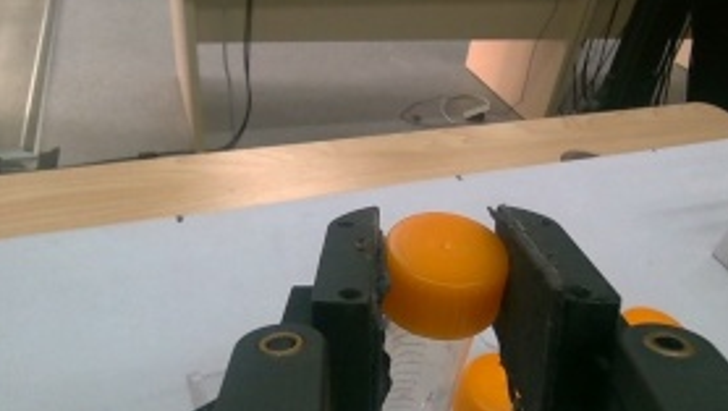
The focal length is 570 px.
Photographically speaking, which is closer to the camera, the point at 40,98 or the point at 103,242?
the point at 103,242

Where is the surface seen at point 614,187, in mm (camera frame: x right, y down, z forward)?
(195, -14, 439)

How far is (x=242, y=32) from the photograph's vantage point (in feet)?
4.73

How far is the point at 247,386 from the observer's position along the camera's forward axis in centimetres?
6.2

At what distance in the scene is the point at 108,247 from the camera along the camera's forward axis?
32.4 cm

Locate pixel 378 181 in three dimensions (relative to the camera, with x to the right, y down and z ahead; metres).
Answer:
(0.011, -0.018, 0.443)

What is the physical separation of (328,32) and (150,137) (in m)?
0.62

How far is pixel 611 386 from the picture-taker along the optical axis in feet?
0.24

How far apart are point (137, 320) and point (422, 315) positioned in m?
0.23

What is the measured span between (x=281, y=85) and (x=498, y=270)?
2065 millimetres

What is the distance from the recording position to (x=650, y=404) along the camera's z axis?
0.198 ft

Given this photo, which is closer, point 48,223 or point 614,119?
point 48,223

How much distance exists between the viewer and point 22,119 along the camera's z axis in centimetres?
172.0

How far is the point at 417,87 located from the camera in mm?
2206

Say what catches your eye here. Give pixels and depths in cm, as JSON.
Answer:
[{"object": "orange-capped tube", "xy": [443, 273], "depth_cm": 9.8}]

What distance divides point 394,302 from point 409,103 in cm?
202.5

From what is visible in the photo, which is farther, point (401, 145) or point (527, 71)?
point (527, 71)

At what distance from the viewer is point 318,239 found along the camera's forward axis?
1.147ft
